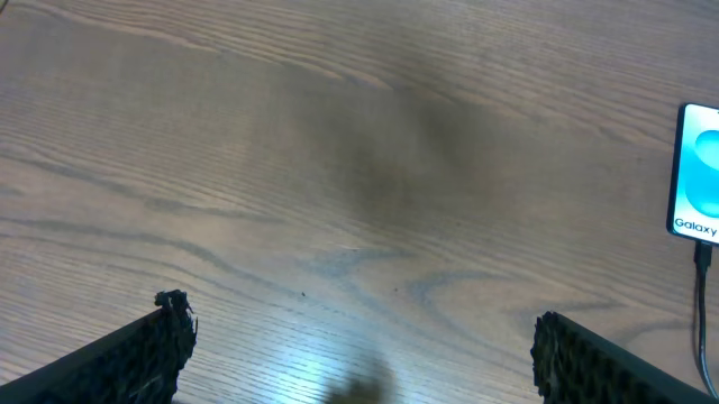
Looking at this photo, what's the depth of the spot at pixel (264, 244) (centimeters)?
About 39.2 centimeters.
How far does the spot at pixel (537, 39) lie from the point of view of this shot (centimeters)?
Maybe 43.9 centimeters.
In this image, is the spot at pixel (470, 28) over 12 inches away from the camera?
Yes
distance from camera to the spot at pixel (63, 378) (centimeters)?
I'd estimate 6.1 centimeters.
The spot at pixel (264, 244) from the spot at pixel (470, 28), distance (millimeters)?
354 millimeters
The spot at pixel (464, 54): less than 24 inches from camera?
Yes
